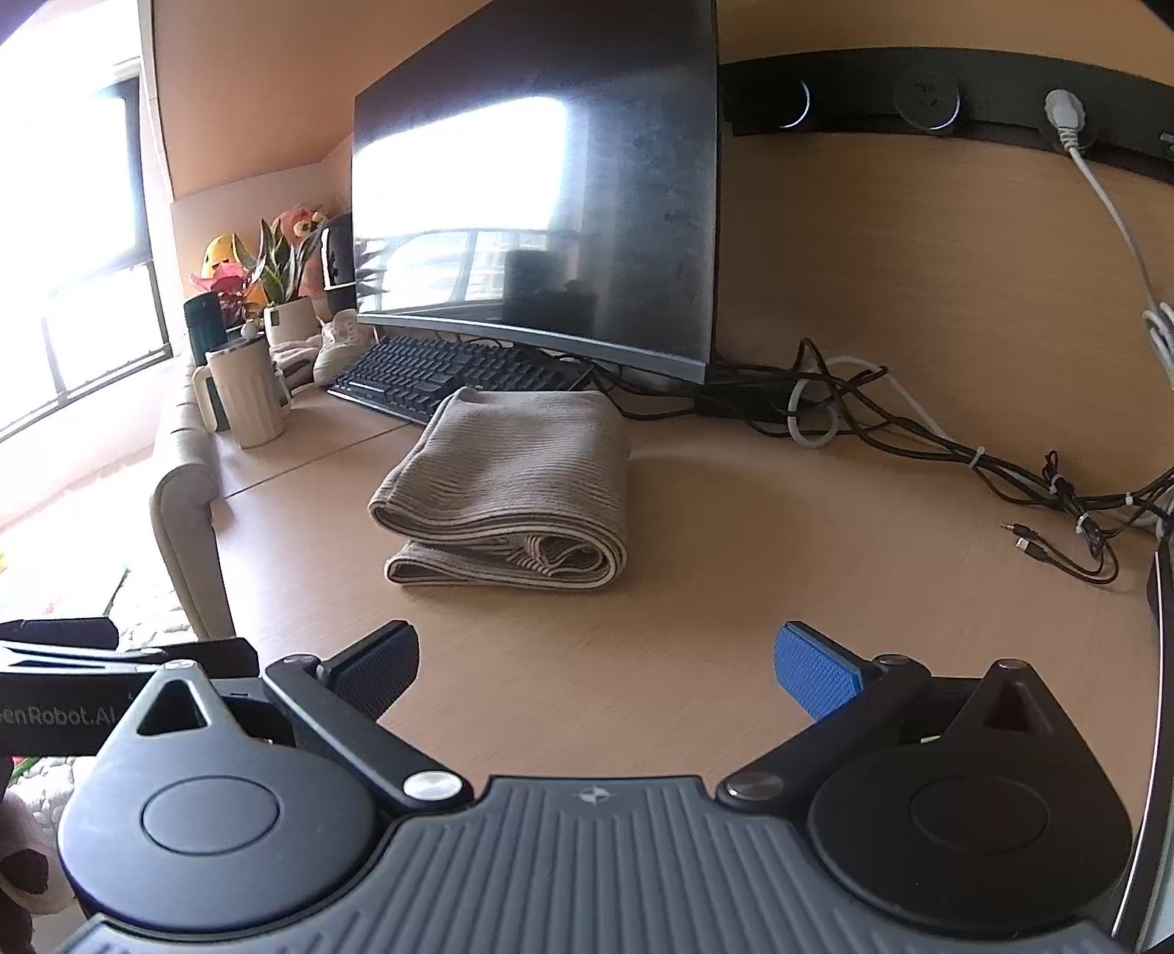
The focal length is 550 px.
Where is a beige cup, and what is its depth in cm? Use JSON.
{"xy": [242, 365], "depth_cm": 58.2}
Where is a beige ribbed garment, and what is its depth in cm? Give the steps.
Location: (507, 488)
Edges: (381, 484), (624, 491)
Size in the image = √((624 - 381)² + (491 - 484)²) = 243 px
Actual size ≈ 16.0 cm
Distance = focal length × actual size / size in the image = 550 × 16.0 / 243 = 36.2 cm
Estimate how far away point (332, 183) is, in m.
1.28
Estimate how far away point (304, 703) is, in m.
0.07
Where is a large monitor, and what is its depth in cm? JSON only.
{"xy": [536, 166], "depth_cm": 45.2}
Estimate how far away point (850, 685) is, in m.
0.09
